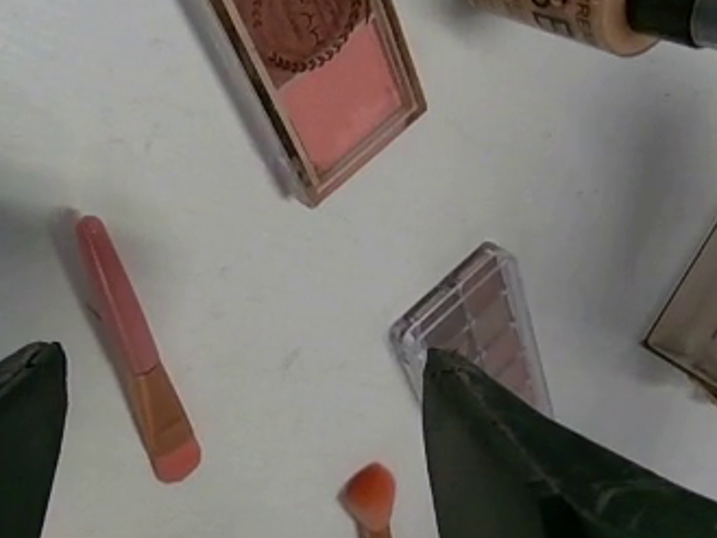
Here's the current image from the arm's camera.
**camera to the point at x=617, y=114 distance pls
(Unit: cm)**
33.4

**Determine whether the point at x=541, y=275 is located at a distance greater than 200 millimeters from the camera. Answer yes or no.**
Yes

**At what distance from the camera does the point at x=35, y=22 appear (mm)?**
174

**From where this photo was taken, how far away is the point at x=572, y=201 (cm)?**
34.1

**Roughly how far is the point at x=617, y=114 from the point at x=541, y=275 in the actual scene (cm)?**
6.8

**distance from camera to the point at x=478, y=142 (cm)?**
28.8

